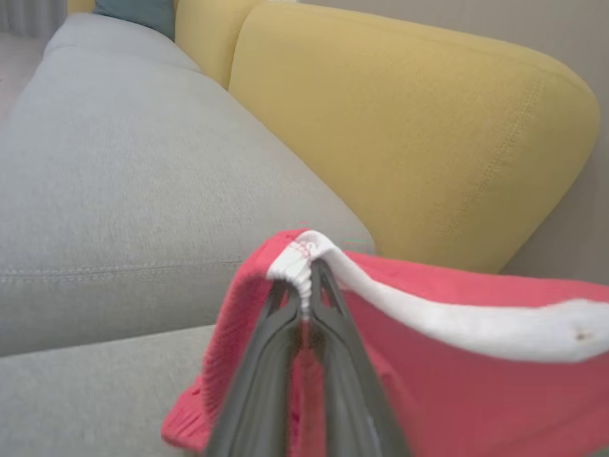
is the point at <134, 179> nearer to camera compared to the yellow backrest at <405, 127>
Yep.
